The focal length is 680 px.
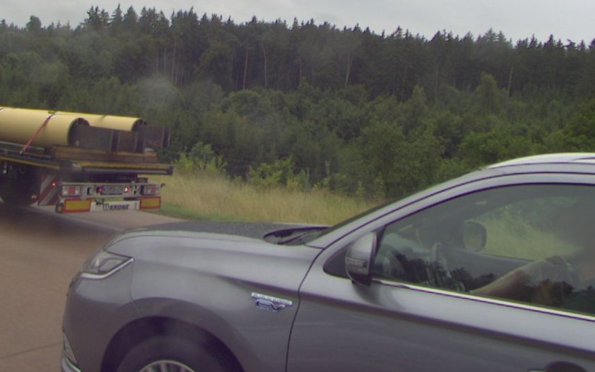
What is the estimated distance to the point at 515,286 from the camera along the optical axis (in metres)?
3.10

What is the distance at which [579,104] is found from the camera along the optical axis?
41.6 meters

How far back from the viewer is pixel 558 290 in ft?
9.34

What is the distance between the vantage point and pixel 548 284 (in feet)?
10.2

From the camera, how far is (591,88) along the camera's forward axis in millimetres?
44957

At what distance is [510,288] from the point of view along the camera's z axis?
119 inches

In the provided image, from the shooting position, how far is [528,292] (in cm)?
296

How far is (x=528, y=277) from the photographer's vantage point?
3155mm
